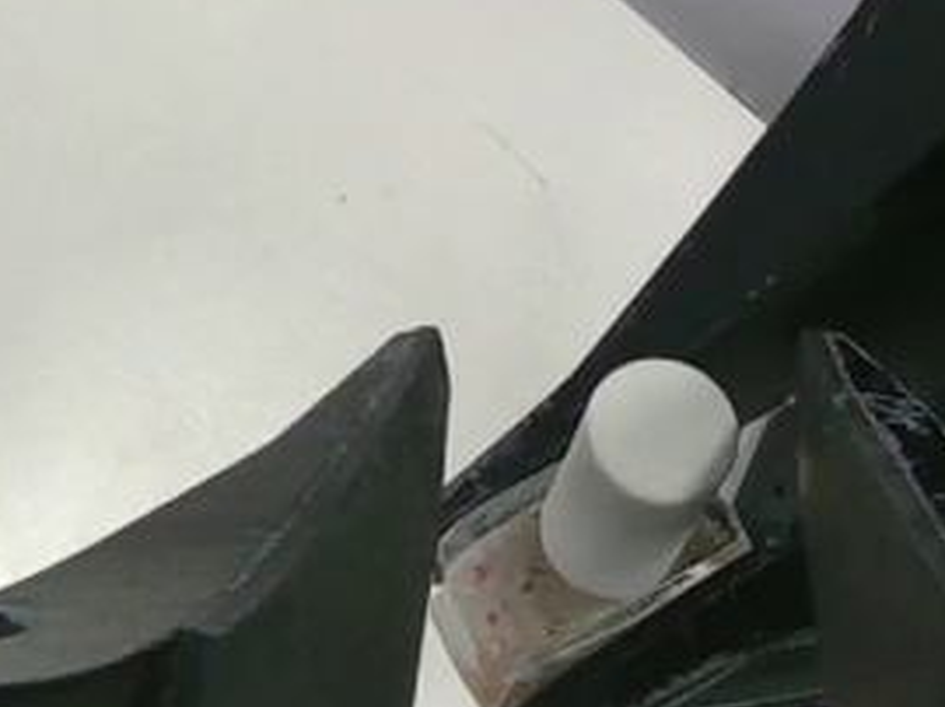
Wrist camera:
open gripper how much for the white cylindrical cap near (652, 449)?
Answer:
1.5 cm
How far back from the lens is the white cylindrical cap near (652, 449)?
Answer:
13.9 cm
